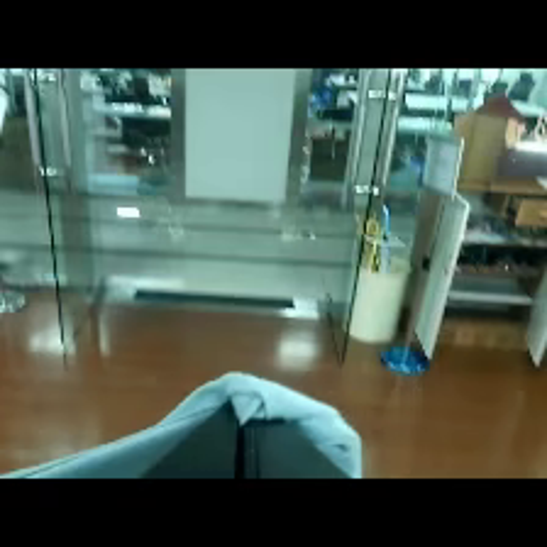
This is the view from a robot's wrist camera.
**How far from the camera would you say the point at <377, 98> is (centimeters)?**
Roughly 125.4 cm

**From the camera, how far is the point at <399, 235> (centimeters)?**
Roughly 134.8 cm

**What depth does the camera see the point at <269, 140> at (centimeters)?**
Roughly 133.5 cm

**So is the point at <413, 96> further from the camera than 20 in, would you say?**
Yes

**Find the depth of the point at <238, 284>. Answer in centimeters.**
Roughly 154.3 cm

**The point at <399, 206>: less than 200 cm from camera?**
Yes

